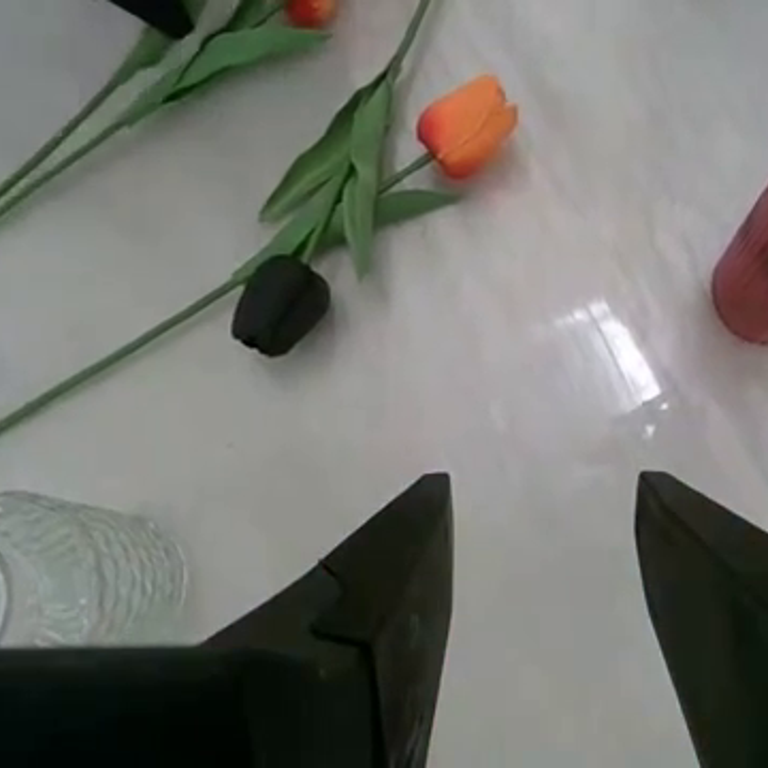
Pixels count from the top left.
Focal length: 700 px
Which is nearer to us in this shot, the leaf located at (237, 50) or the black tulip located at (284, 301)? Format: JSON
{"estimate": "black tulip"}
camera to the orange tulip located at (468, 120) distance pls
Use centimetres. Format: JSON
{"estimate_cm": 30.5}
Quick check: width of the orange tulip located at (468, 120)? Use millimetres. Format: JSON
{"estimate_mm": 40}
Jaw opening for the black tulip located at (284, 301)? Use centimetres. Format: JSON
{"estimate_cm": 3.2}
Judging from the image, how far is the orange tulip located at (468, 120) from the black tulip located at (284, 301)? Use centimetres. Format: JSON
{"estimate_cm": 11.3}
